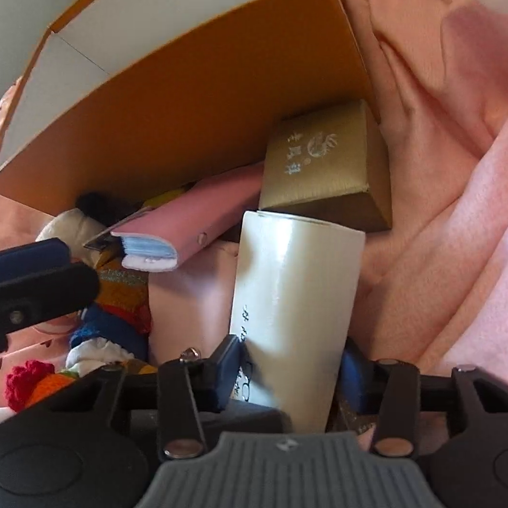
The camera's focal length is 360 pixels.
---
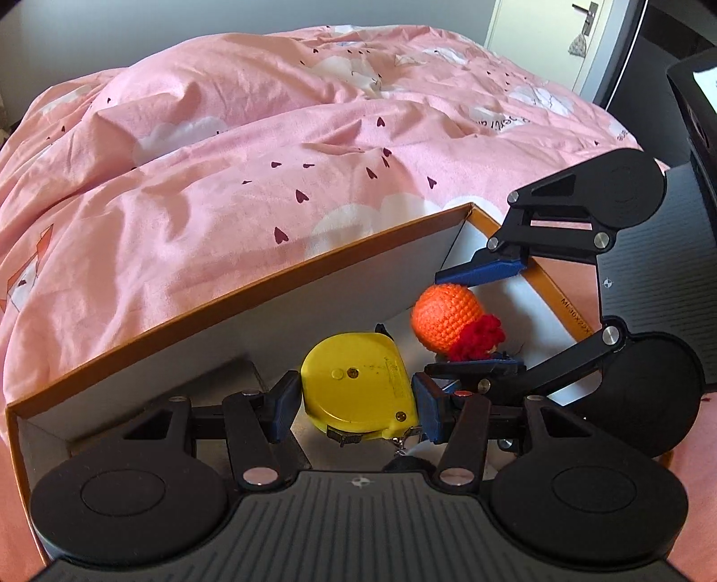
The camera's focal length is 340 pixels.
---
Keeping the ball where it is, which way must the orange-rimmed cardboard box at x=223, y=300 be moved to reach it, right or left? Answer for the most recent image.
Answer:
right
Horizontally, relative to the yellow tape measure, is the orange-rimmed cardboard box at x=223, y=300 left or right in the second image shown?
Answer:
left
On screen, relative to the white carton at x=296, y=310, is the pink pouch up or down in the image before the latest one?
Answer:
up
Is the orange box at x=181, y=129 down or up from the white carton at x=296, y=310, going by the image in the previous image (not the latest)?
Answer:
up
